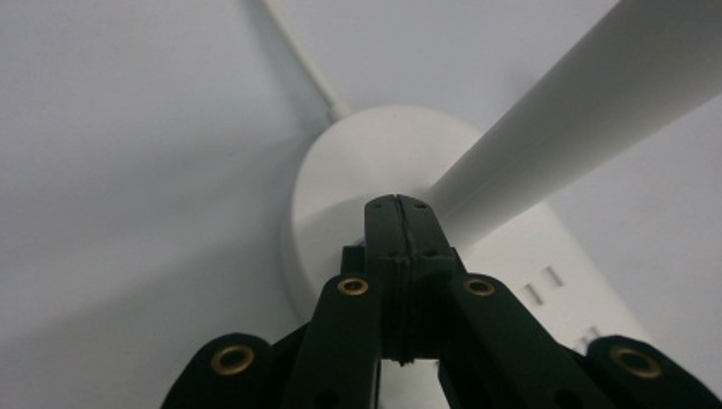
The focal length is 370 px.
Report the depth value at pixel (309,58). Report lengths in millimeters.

I'd estimate 161 mm.

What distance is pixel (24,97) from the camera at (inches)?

Looks like 5.1 in.

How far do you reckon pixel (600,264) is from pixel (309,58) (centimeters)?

Best guess: 17.3 cm.

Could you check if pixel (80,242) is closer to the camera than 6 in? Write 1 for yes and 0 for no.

1

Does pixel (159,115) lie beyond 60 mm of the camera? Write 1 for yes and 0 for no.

1

